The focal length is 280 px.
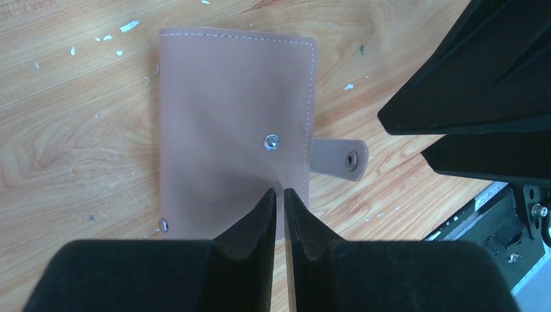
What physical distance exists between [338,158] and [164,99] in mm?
88

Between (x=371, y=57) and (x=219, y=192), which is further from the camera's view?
(x=371, y=57)

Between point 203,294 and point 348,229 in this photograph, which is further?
point 348,229

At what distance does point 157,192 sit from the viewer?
0.143 metres

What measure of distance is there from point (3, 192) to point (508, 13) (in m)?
0.198

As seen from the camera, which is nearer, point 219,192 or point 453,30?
point 453,30

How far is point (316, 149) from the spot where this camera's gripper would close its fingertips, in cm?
3.4

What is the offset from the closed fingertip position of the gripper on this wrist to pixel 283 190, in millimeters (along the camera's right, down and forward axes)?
(2, -2, 3)

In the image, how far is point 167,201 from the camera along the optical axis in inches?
5.12

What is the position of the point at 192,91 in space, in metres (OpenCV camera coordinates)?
(-0.038, -0.029, 0.119)

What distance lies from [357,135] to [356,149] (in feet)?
0.177

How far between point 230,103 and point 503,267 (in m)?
0.303

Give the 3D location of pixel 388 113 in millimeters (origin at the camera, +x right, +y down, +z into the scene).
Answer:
(41, -17, 105)

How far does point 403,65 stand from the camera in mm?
194

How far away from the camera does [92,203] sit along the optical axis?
0.434ft

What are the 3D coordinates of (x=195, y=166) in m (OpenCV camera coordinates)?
(-0.039, 0.003, 0.128)

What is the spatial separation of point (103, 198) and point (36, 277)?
0.148 ft

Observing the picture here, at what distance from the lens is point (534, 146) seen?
10.5cm

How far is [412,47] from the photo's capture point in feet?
0.639

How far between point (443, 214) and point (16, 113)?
0.913 feet

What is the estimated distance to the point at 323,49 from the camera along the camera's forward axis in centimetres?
16.8

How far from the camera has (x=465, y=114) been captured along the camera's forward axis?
0.268ft

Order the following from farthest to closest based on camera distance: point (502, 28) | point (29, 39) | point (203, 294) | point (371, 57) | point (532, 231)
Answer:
point (532, 231) → point (371, 57) → point (29, 39) → point (502, 28) → point (203, 294)

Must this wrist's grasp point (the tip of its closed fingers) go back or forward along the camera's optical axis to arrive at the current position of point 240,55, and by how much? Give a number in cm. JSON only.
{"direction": "back", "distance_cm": 2.6}

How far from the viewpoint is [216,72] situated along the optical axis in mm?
121

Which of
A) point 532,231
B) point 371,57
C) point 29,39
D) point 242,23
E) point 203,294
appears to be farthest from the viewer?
point 532,231

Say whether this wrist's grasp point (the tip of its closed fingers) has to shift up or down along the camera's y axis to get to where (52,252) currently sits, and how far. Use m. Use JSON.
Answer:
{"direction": "down", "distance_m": 0.025}
